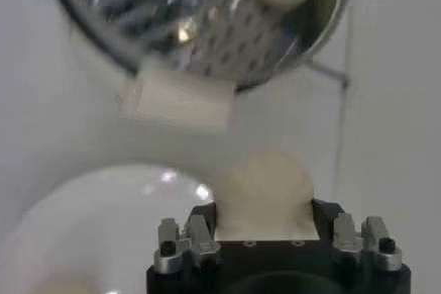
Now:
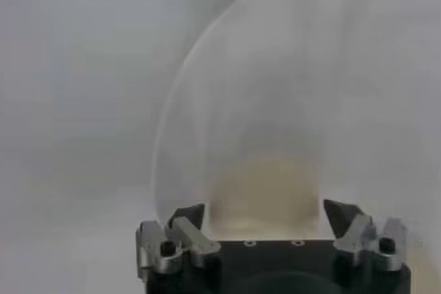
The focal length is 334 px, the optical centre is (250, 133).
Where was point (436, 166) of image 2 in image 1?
hidden
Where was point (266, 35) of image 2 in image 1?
[82, 190]
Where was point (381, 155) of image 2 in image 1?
[152, 261]
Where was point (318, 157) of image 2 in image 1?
[109, 263]
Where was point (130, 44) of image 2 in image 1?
out of view
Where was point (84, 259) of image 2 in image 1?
out of view
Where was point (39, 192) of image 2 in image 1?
out of view
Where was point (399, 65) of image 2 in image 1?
[168, 208]
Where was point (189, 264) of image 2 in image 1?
on the gripper
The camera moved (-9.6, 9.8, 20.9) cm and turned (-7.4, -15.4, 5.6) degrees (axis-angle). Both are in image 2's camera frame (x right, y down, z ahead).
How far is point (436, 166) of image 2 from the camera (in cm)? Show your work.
In image 1: hidden, so can't triangulate
Depth: about 27.0 cm
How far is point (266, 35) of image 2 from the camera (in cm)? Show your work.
In image 1: (82, 190)
Lens distortion: small
With the camera's turn undone = (82, 190) rotated by (7.4, 15.4, -5.6) degrees = (188, 153)
Parallax in y = 153 - 35 = 118 px
Pixels from centre = 153 - 133 = 20 px
Depth = (focal length * move down - pixels from centre * move ahead) / parallax = (334 * 9.8 - 20 * 20.9) / 118 = (3273.2 - 418) / 118 = 2855.2 / 118 = 24.2 cm
